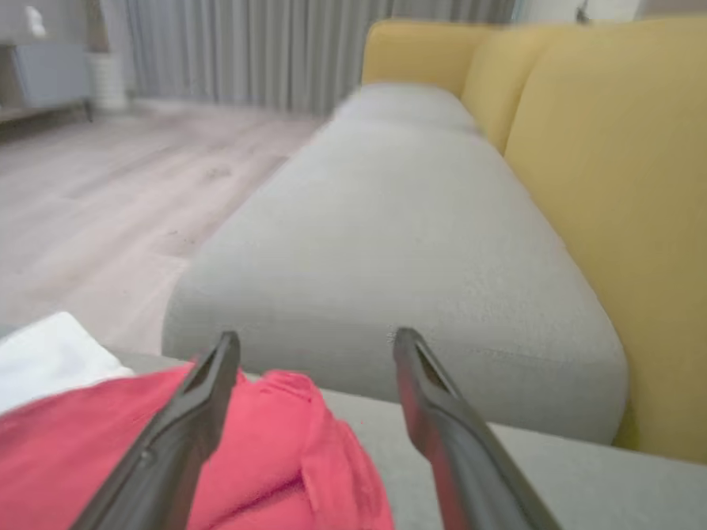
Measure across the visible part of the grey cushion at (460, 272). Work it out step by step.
Physical size ≈ 50.8 cm
Opposite edges: (223, 226), (597, 300)
Size in pixels = √((597 − 223)² + (300 − 226)²) = 381 px
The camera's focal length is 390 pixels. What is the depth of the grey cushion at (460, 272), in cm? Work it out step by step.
Distance = focal length × physical size / size in pixels = 390 × 50.8 / 381 = 52.0 cm
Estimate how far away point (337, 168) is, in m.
0.783
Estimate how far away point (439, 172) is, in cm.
80.0
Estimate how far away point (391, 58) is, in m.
2.320
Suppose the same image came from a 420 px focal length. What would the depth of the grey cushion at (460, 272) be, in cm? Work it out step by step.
Distance = focal length × physical size / size in pixels = 420 × 50.8 / 381 = 56.0 cm
